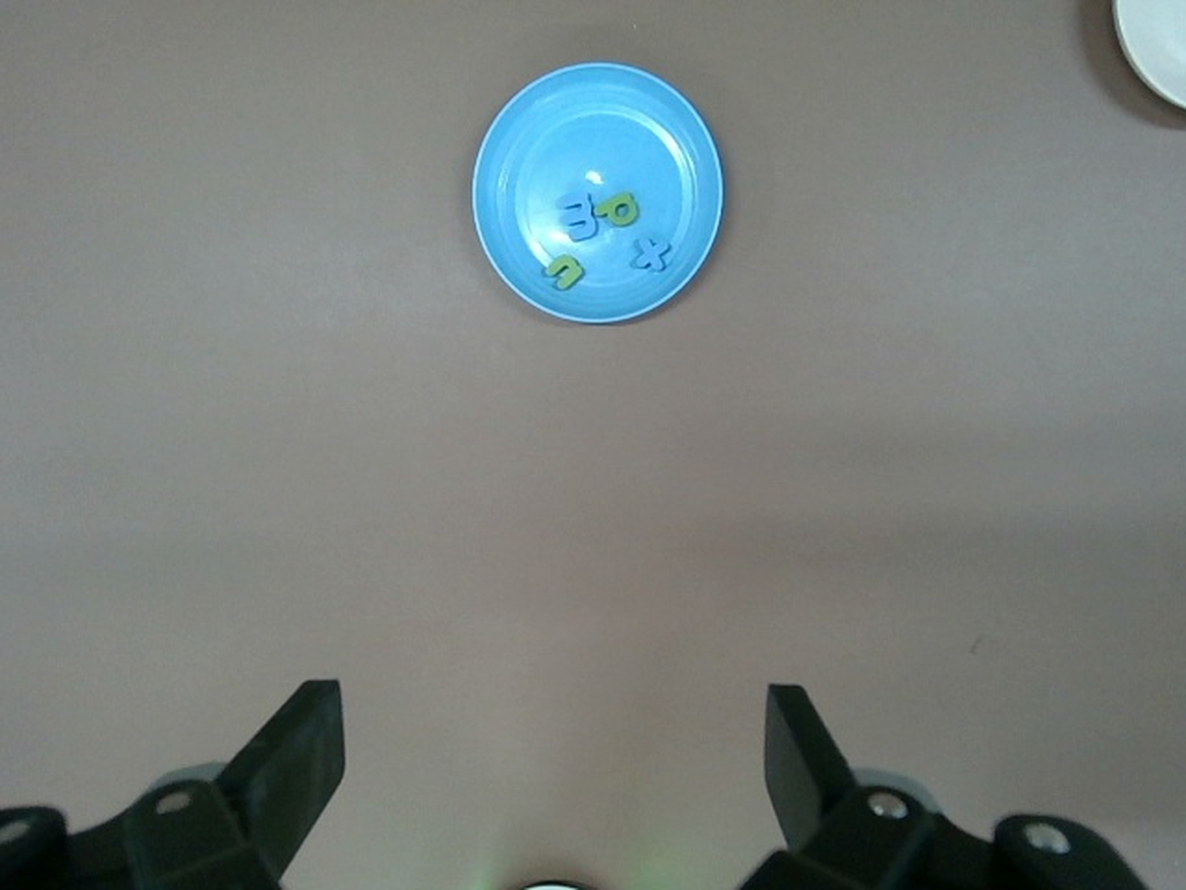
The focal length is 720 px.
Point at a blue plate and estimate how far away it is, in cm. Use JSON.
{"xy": [599, 190], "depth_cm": 58.8}
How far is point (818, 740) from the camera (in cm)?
12.4
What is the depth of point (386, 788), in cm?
68.7
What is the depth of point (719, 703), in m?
0.66
